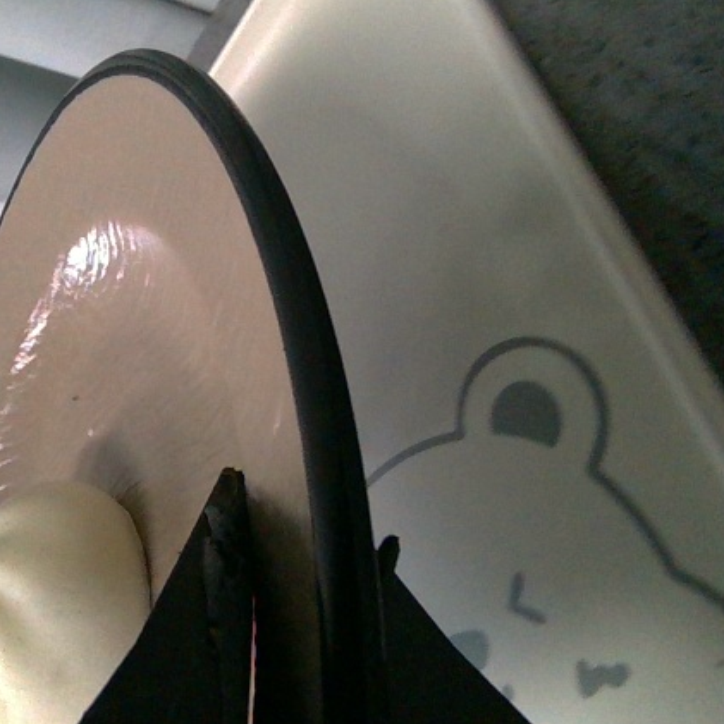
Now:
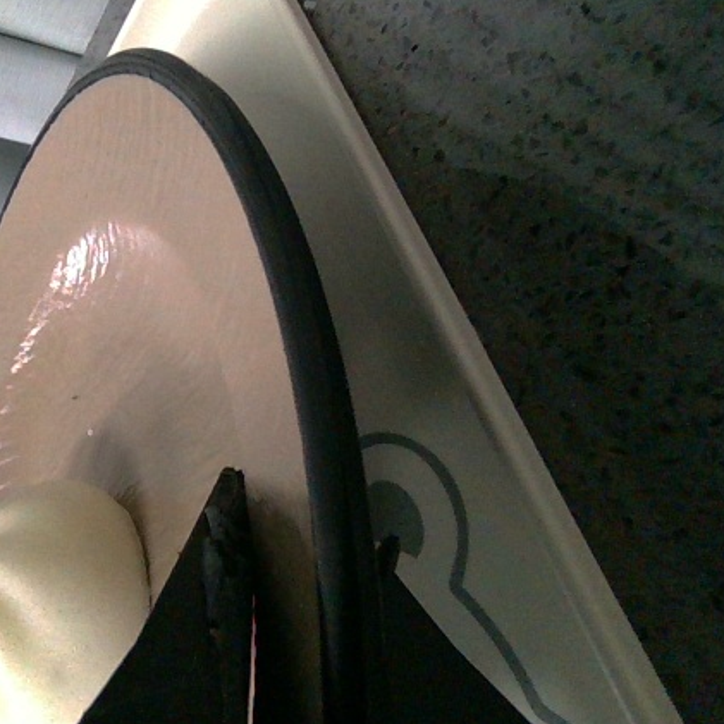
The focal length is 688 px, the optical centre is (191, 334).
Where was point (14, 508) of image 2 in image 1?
moved
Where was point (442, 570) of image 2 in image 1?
[579, 454]
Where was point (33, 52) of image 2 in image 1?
[163, 7]
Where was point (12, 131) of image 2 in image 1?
hidden
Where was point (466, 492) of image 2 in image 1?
[604, 379]
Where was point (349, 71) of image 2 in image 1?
[499, 7]
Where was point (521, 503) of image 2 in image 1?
[660, 384]
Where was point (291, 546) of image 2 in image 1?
on the gripper
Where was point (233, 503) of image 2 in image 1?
on the gripper
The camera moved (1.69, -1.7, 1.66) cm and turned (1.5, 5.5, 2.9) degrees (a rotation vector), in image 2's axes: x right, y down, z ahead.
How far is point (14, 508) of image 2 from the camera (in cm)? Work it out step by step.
Same point in image 1: it moved, so can't triangulate
Depth by eye: about 15.2 cm
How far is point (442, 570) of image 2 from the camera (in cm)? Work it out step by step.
Same point in image 1: (579, 454)
Lens distortion: small
Corrected for the turn = (579, 454) rotated by (-1.5, -5.5, -2.9) degrees = (503, 449)
Disparity in y = 449 - 570 = -121 px
Pixels from centre = 449 - 334 = 115 px
Depth = (focal length * move down - pixels from centre * move ahead) / disparity = (688 * (-1.7) - 115 * 1.66) / (-121) = (-1169.6 - 190.9) / (-121) = -1360.5 / (-121) = 11.2 cm
